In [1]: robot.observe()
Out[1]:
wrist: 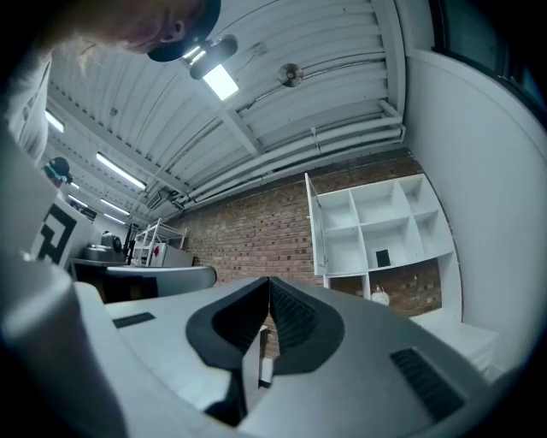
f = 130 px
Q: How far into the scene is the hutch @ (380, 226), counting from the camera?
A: approx. 2.7 ft
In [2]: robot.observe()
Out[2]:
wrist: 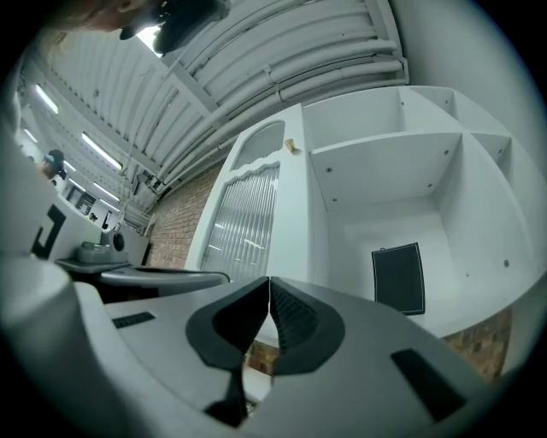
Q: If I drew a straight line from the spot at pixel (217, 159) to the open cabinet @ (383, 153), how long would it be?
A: approx. 5.7 ft
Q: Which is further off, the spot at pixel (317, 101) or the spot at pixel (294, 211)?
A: the spot at pixel (317, 101)
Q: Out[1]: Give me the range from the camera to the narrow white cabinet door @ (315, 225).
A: approx. 2.4 ft
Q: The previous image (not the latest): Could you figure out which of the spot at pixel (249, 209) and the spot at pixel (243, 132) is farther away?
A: the spot at pixel (249, 209)
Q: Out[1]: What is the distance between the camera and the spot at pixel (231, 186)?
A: approx. 6.4 ft
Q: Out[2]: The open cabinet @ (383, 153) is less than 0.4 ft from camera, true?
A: no
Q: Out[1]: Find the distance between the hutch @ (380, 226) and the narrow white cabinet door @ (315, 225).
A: approx. 1.9 ft
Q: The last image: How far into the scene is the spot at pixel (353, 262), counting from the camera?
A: approx. 1.1 ft
